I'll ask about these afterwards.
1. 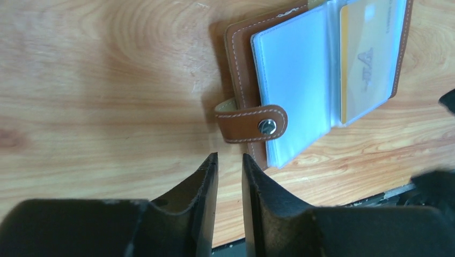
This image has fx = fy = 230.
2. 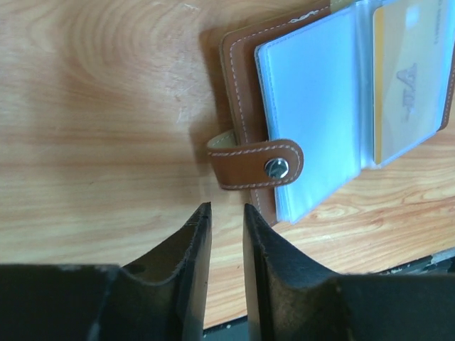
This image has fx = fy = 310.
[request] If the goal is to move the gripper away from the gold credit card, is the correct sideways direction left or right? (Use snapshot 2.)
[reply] left
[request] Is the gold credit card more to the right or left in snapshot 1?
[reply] right
